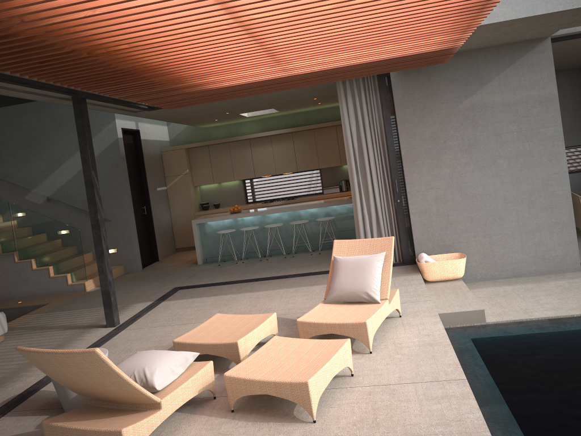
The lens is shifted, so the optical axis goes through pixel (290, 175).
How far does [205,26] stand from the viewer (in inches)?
141

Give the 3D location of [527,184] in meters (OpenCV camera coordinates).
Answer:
(3.31, 0.12, 7.00)

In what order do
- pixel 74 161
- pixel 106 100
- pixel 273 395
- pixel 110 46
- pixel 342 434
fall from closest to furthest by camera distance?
pixel 342 434
pixel 273 395
pixel 110 46
pixel 106 100
pixel 74 161

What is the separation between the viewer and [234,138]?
1193 centimetres

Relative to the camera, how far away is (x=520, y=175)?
7012 millimetres

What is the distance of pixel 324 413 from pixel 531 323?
9.83ft

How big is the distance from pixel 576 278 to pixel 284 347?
4642 mm

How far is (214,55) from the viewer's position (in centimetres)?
449

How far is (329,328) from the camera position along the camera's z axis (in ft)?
14.8

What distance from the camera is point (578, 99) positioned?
1131 cm

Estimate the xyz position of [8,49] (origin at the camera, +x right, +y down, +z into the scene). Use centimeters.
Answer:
(-194, -87, 345)

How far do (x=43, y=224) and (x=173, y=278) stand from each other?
8.40 feet

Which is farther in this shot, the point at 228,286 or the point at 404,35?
the point at 228,286

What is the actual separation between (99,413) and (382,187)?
17.2 feet

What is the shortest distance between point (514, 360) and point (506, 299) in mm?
1817

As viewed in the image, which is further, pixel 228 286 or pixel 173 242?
pixel 173 242

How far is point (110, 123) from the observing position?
10.2 m

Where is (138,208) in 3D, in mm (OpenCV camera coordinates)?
(-3321, 701, 10930)

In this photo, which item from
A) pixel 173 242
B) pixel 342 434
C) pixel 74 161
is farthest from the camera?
pixel 173 242

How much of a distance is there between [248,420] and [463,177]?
486 centimetres

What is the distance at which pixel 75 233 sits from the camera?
900 cm

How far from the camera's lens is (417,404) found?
3.39 m

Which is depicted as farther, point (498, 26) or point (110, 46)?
point (498, 26)
